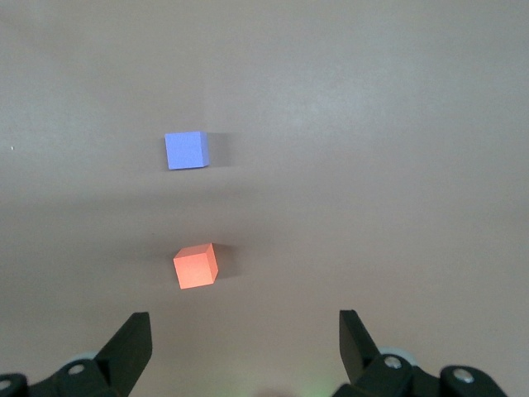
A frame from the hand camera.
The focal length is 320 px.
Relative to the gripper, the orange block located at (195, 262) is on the left.
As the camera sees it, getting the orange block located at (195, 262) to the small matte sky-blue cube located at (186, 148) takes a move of 0.6 centimeters to the left, 19.9 centimeters up and 4.1 centimeters back.
